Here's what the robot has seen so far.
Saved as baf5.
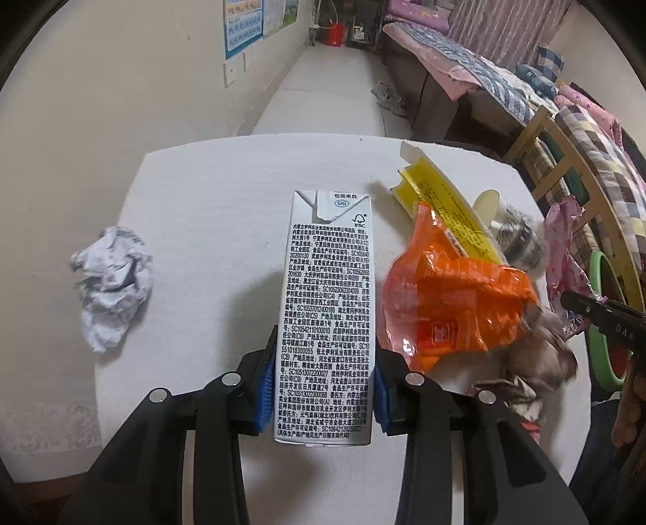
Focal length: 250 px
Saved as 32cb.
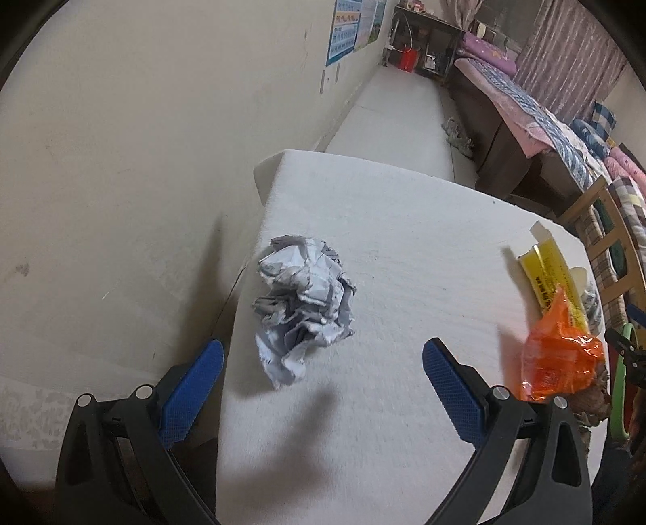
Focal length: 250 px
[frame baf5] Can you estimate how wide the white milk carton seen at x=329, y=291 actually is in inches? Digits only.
1.4
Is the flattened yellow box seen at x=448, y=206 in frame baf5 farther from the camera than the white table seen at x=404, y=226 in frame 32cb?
no
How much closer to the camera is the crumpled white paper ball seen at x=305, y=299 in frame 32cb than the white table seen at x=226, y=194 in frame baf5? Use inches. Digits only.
3.4
